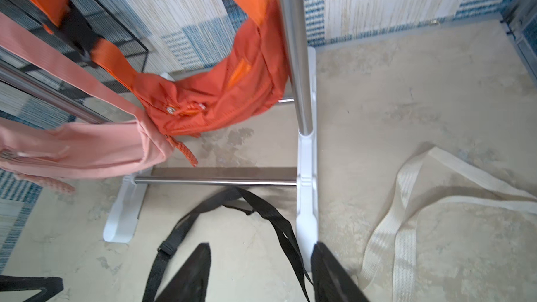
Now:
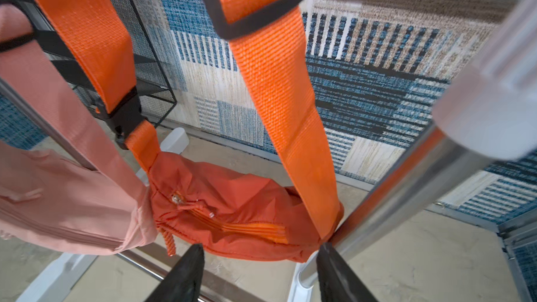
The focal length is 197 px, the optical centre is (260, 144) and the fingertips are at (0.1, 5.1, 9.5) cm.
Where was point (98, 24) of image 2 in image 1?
out of view
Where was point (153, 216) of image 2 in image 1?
[159, 129]
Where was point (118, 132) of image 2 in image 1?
[80, 49]
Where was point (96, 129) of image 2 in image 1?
[65, 59]
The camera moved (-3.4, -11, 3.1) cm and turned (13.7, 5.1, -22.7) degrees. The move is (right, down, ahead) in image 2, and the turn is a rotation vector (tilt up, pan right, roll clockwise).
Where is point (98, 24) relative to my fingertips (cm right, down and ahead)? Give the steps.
In image 1: out of view, so can't triangulate
Depth by eye ≈ 14.0 cm
Right of the camera ≈ -11.6 cm
Down from the camera ≈ -8.0 cm
Offset = (right, down, depth) − fingertips = (-11.6, -8.0, 14.0) − (0.1, 5.1, 9.5) = (-11.7, -13.1, 4.5) cm
Would the fingertips close on that exact spot? no
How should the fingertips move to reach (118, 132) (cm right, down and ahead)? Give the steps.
In image 1: (80, 49)
Lens distortion: small
With the camera's turn undone = (80, 49) rotated by (-13.7, -5.1, 22.7) degrees = (111, 36)
Disparity in y = 36 − 132 = -96 px
Pixels from centre = 36 − 144 = -108 px
Depth = (focal length × move down − pixels from centre × move ahead) / disparity = (197 × (-11) − (-108) × 3.1) / (-96) = (-2167 − (-334.8)) / (-96) = -1832.2 / (-96) = 19.1 cm
Right of the camera = (x − centre x) × depth / focal length = (118 − 260) × 19.1 / 197 = -13.8 cm
Down from the camera = (y − centre y) × depth / focal length = (132 − 144) × 19.1 / 197 = -1.2 cm
Offset = (right, down, depth) − fingertips = (-13.8, -1.2, 19.1) − (0.1, 5.1, 9.5) = (-13.9, -6.3, 9.6) cm
Would the fingertips close on that exact spot? no
